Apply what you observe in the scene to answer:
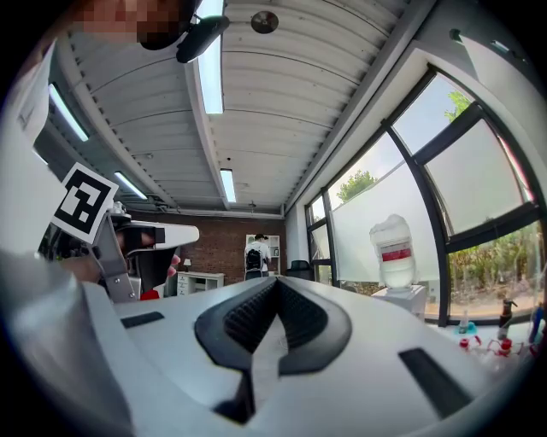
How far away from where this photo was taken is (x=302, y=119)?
1467mm

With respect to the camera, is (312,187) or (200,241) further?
(200,241)

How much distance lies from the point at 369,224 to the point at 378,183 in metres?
0.525

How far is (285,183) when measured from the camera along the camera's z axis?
294.9 centimetres

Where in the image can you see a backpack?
[254, 255]

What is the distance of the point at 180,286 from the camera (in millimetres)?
2494

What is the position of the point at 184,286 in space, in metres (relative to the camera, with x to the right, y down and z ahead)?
(-2.289, 1.744, 2.515)

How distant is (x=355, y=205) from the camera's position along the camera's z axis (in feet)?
5.753

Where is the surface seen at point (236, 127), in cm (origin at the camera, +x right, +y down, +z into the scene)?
(-57.5, -123.1, 154.9)

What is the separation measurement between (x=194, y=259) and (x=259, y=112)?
3862 mm

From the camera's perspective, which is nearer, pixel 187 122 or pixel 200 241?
pixel 187 122

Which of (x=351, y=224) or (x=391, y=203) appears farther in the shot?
(x=351, y=224)

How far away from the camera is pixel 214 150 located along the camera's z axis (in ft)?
5.985

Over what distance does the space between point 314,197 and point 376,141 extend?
1.795 meters

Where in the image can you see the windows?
[479, 188]

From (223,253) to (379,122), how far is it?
4306 millimetres

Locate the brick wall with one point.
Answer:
(214, 252)

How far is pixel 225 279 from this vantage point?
3.253 meters

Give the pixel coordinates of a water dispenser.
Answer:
[394, 255]

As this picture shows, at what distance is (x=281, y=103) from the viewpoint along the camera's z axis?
4.156ft

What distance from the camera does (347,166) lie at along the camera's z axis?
1863 mm
